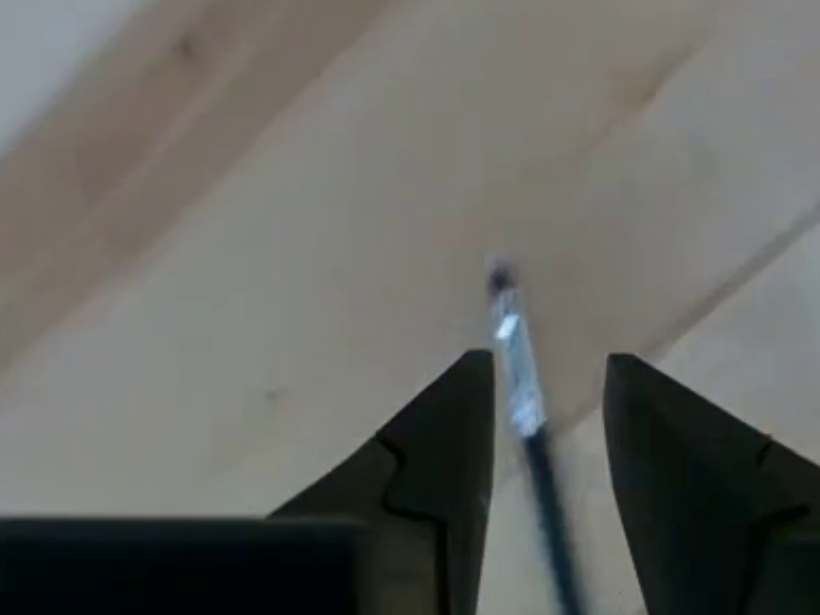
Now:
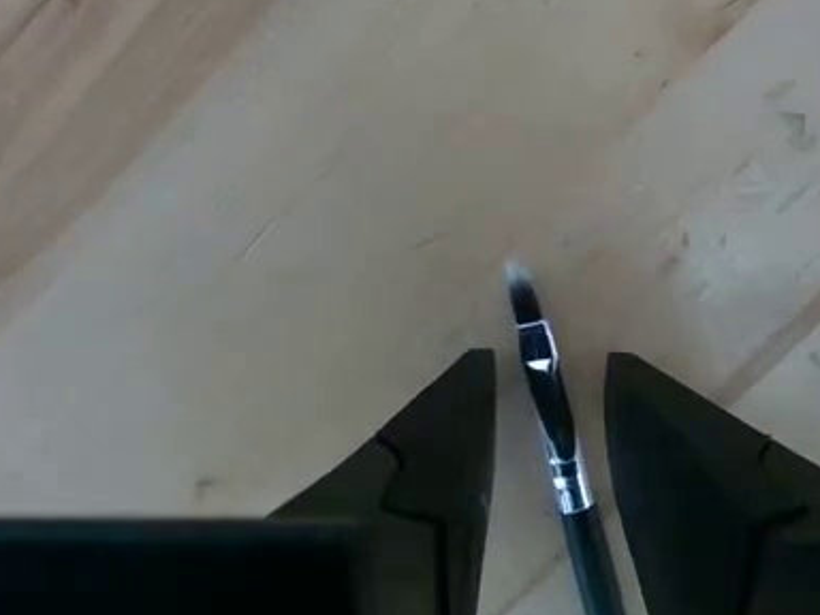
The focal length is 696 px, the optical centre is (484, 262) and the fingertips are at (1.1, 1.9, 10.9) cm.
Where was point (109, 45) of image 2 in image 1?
[212, 91]
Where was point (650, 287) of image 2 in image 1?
[597, 271]
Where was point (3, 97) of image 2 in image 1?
[136, 126]
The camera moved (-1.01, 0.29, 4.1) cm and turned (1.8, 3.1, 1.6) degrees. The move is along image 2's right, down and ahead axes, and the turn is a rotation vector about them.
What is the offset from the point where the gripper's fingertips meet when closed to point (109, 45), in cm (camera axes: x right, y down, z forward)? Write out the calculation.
Match in image 1: (212, 91)
Lens distortion: small
With the camera's turn undone = (212, 91) rotated by (-1.8, -3.1, -1.6) degrees = (165, 119)
Parallax in y = 119 - 45 = 74 px
Pixels from centre = 119 - 262 = -143 px
Depth = (focal length * move down - pixels from centre * move ahead) / parallax = (696 * 0.29 - (-143) * 4.1) / 74 = (201.84 - (-586.3)) / 74 = 788.14 / 74 = 10.7 cm
Right of the camera = (x - centre x) * depth / focal length = (109 - 484) * 10.7 / 696 = -5.8 cm
Down from the camera = (y - centre y) * depth / focal length = (45 - 262) * 10.7 / 696 = -3.3 cm
Offset = (right, down, depth) - fingertips = (-5.8, -3.3, 10.7) - (1.1, 1.9, 10.9) = (-6.9, -5.2, -0.2) cm
Between the fingers? no
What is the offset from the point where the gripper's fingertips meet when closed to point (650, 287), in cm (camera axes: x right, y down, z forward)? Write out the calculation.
Match in image 1: (597, 271)
Lens distortion: small
With the camera's turn undone = (597, 271) rotated by (-1.8, -3.1, -1.6) degrees = (559, 290)
Parallax in x = 559 - 650 = -91 px
Pixels from centre = 559 - 484 = 75 px
Depth = (focal length * move right - pixels from centre * move ahead) / parallax = (696 * (-1.01) - 75 * 4.1) / (-91) = (-702.96 - 307.5) / (-91) = -1010.46 / (-91) = 11.1 cm
Right of the camera = (x - centre x) * depth / focal length = (650 - 484) * 11.1 / 696 = 2.6 cm
Down from the camera = (y - centre y) * depth / focal length = (287 - 262) * 11.1 / 696 = 0.4 cm
Offset = (right, down, depth) - fingertips = (2.6, 0.4, 11.1) - (1.1, 1.9, 10.9) = (1.5, -1.5, 0.2) cm
Between the fingers? maybe
